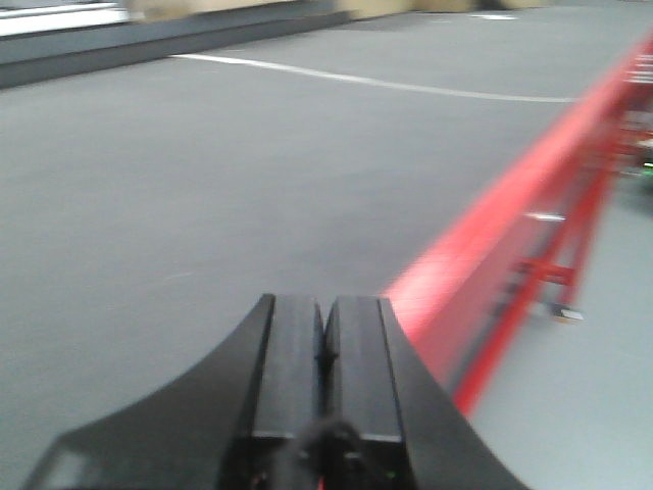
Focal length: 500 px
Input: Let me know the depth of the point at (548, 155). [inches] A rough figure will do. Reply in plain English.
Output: The point at (548, 155) sits 23 in from the camera.
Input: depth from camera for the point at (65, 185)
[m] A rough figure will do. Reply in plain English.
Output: Relative to the camera, the point at (65, 185) sits at a depth of 0.54 m.
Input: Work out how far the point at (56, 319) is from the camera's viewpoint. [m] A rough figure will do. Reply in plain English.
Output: In camera coordinates, the point at (56, 319) has a depth of 0.34 m.
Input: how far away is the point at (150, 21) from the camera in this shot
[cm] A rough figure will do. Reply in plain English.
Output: Measured from the camera, the point at (150, 21) is 117 cm away.
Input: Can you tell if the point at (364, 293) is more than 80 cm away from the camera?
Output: nope
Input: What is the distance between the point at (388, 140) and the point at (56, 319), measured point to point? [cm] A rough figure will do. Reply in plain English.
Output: Between the point at (388, 140) and the point at (56, 319), the distance is 43 cm.
